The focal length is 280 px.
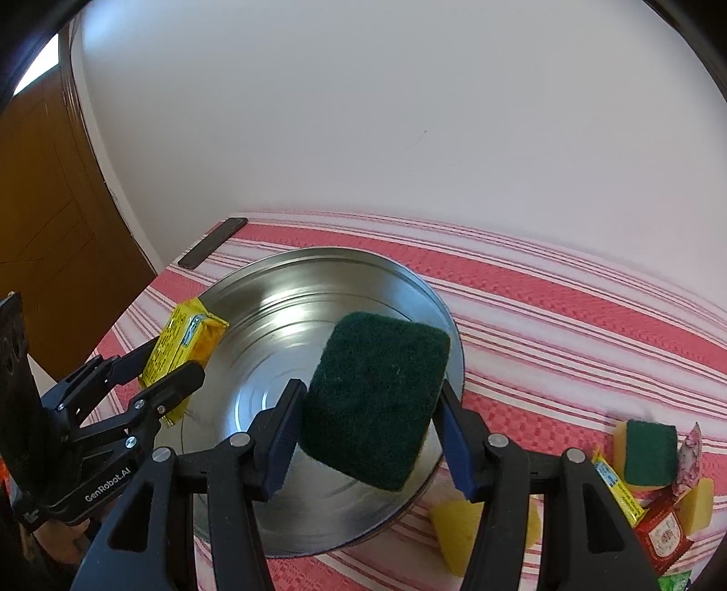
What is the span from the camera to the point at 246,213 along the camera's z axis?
1.838ft

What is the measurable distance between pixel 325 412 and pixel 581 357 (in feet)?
0.79

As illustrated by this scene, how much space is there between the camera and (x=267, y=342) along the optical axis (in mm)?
274

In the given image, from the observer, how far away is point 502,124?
9.91 inches

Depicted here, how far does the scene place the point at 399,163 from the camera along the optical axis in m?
0.36

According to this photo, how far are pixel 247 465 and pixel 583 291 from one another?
35.0 centimetres

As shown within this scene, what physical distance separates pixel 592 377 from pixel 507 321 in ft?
0.34

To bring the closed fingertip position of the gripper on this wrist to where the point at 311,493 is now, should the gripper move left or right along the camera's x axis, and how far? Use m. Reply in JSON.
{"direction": "left", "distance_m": 0.038}

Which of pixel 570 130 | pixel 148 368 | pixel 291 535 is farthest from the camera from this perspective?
pixel 570 130

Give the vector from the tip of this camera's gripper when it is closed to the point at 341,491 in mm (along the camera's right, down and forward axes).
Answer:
(-16, 88, 29)

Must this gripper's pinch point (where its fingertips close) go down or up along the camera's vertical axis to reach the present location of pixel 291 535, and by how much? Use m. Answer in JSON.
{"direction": "down", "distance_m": 0.109}

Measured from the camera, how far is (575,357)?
0.20 meters

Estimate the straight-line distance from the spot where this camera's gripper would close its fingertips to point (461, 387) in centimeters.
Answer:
5.6

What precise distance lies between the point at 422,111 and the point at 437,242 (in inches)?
6.94

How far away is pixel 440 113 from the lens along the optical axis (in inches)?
10.93

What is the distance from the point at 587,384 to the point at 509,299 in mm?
122

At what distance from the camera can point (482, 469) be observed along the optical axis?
0.212 ft

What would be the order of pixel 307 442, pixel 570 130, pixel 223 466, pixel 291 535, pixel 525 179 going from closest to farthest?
1. pixel 223 466
2. pixel 307 442
3. pixel 291 535
4. pixel 570 130
5. pixel 525 179

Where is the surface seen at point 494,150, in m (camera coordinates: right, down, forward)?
(0.162, -0.193, 0.281)

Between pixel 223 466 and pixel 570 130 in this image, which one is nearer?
pixel 223 466

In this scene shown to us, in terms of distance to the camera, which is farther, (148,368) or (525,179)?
(525,179)

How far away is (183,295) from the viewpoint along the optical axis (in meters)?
0.38

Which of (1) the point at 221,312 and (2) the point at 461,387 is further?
(1) the point at 221,312

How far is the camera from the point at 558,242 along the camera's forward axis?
32.2 cm

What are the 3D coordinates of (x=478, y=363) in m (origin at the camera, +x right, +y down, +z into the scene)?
(0.098, 0.049, 0.223)

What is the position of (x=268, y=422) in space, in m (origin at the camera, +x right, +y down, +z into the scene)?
(-0.033, 0.039, 0.086)

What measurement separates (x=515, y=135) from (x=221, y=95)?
50.5 centimetres
